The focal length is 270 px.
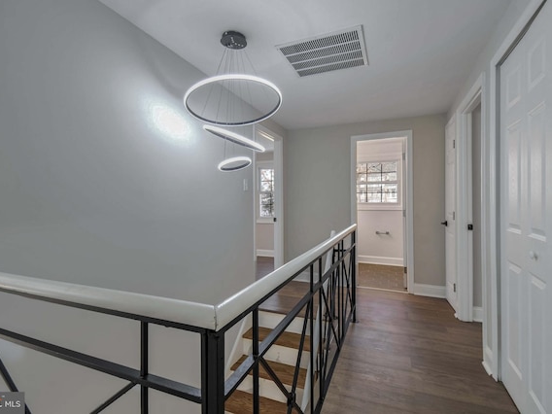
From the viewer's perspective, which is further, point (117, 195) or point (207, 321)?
point (117, 195)

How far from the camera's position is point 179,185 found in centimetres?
203

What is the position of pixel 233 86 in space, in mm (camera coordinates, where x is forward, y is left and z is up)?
(2615, 419, 1170)

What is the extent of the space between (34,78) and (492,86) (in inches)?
101

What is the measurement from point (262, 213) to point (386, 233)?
255 cm

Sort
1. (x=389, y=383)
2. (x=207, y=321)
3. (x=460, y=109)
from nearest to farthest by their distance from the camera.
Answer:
(x=207, y=321)
(x=389, y=383)
(x=460, y=109)

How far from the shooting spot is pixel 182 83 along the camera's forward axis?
81.3 inches

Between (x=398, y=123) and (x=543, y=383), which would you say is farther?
(x=398, y=123)

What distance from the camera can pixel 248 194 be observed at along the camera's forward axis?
3032mm

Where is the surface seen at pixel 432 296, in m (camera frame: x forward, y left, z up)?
(3.39, -1.93, -1.11)

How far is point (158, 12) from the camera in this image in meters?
1.56

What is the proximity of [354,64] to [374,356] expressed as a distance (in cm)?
228

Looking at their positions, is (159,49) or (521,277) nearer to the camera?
(521,277)

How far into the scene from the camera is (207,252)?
2.34 meters

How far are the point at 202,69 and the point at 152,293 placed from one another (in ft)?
6.00

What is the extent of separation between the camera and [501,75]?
67.9 inches

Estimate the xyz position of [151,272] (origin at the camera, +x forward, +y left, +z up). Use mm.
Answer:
(1781, 842, -440)

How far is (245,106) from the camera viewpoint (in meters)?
3.02

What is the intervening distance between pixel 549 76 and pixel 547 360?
1.22 meters

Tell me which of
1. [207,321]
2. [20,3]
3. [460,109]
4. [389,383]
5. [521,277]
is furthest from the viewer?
[460,109]

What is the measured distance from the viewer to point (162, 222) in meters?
1.88

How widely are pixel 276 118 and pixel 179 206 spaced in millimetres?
2061

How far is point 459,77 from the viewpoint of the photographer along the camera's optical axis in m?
2.45
